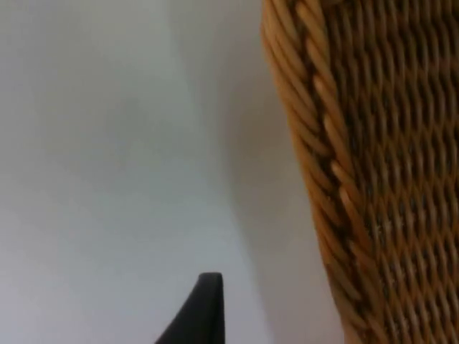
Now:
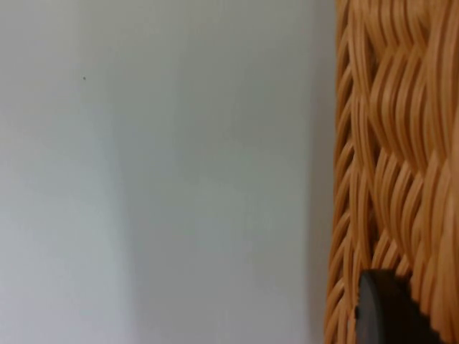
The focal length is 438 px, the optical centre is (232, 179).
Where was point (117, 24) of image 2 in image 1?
out of view
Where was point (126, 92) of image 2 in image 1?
out of view
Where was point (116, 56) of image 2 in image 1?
out of view
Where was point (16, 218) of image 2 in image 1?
out of view
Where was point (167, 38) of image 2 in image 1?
out of view
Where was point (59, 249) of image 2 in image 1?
out of view
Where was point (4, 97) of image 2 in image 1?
out of view
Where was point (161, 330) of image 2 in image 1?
out of view
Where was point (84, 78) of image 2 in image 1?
out of view
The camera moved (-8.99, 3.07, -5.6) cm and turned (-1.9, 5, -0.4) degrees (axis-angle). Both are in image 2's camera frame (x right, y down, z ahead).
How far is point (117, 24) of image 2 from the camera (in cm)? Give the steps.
Same point in image 1: out of view, so can't triangulate
Depth by eye ~ 19.8 cm
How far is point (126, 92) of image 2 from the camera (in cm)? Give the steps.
Same point in image 1: out of view, so can't triangulate
Depth by eye ~ 20.5 cm
